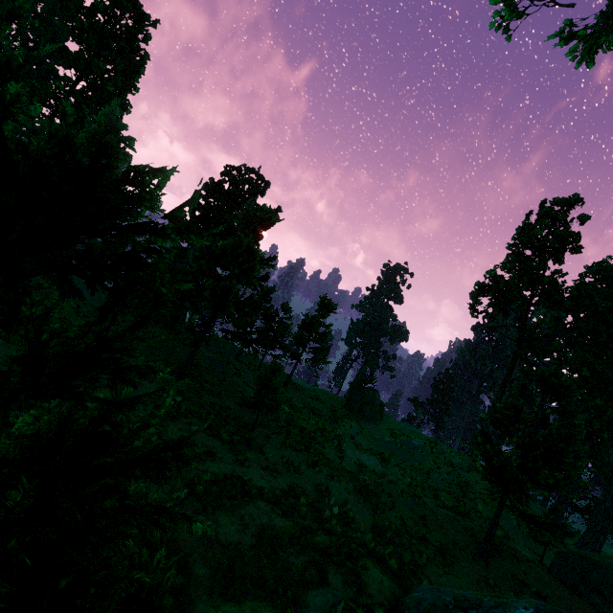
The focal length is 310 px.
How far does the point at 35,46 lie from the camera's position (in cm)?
6238

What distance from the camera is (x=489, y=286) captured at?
3203 cm

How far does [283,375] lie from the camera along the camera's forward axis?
123ft

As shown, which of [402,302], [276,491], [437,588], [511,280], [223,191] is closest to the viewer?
[437,588]

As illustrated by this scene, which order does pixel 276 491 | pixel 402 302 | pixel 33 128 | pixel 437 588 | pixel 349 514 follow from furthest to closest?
pixel 402 302 → pixel 349 514 → pixel 276 491 → pixel 437 588 → pixel 33 128

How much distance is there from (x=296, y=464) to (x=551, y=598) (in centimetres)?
1060

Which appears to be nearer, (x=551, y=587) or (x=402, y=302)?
(x=551, y=587)

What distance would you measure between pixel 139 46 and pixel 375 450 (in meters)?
49.7

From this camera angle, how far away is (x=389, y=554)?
371 inches

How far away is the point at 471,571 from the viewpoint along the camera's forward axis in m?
12.1

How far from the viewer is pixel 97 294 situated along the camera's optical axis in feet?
62.7

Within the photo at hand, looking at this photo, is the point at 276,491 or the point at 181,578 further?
the point at 276,491

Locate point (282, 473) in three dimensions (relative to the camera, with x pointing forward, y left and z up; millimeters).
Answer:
(12031, 959, -6561)

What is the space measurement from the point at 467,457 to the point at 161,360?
30.8m

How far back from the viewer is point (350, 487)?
546 inches

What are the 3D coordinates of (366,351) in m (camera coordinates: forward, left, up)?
(72.38, -14.14, -10.52)

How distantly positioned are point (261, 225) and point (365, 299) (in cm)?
6395

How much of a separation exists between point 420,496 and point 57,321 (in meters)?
19.5

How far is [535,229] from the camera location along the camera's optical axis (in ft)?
106

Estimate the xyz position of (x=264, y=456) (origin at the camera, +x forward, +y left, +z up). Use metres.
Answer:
(12.85, 1.75, -6.29)

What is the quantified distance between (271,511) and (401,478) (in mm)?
17678

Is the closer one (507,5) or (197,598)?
(197,598)

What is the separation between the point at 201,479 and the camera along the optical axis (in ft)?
27.4
